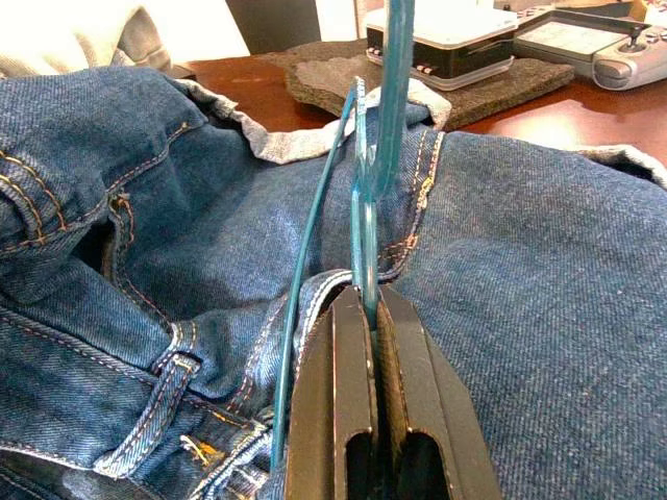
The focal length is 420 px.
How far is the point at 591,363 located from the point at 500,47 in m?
0.343

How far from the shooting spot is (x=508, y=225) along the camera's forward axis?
6.07 inches

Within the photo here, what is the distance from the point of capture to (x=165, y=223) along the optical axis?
0.192 meters

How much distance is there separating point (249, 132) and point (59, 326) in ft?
0.527

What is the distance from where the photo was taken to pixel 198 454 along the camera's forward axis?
0.130 metres

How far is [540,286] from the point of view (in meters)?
0.131

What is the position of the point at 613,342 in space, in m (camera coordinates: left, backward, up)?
(-0.075, -0.113, -0.025)

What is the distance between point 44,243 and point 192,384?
0.062 meters

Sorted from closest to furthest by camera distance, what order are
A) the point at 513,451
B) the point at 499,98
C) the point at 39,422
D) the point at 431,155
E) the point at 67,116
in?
1. the point at 513,451
2. the point at 39,422
3. the point at 67,116
4. the point at 431,155
5. the point at 499,98

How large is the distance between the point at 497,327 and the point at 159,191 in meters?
0.151

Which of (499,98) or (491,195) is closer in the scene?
(491,195)

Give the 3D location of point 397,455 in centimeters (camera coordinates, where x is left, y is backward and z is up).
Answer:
(-1.0, -6.7, -3.3)

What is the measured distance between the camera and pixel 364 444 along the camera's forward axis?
6.6 centimetres

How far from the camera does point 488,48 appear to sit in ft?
1.195

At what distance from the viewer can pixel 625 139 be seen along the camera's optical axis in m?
0.298

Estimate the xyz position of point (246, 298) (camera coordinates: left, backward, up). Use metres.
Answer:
(0.035, -0.169, -0.020)

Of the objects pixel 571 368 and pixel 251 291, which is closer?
pixel 571 368

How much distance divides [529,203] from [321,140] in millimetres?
134

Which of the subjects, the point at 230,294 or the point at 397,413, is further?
the point at 230,294

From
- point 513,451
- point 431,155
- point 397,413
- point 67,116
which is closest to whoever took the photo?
point 397,413

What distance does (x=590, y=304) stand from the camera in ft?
0.403

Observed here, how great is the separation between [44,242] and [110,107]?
0.073 meters

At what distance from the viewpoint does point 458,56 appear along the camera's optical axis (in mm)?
355
